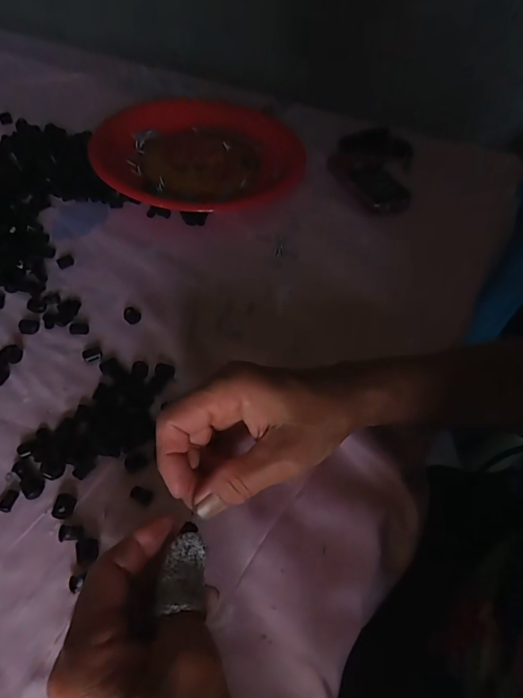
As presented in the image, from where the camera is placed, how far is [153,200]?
0.454 m

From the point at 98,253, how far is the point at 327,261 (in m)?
0.248

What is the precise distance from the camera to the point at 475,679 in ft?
0.698

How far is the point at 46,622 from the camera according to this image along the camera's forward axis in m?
0.250

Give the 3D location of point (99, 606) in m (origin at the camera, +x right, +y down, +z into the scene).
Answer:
(-0.073, 0.116, 0.192)

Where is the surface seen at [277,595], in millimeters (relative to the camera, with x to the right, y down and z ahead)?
(9, 148, 255)

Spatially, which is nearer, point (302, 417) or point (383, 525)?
point (302, 417)

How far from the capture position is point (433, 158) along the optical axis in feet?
1.982

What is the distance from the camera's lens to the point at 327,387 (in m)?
0.252

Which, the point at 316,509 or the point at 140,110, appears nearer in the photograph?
the point at 316,509

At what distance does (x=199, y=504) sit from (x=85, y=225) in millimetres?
367

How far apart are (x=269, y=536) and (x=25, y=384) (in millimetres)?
231

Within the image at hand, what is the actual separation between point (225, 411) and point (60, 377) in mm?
189

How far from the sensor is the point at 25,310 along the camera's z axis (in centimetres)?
39.2

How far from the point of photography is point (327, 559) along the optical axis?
0.879 ft

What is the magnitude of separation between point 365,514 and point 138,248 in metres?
0.342

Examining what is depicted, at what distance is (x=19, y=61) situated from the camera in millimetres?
725

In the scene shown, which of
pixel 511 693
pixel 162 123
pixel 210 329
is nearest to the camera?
pixel 511 693

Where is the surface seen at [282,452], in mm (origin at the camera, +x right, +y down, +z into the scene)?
(12, 57, 234)

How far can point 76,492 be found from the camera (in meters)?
0.295

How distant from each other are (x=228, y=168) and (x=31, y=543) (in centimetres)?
45.3

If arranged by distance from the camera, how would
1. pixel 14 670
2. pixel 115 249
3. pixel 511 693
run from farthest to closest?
pixel 115 249 → pixel 14 670 → pixel 511 693
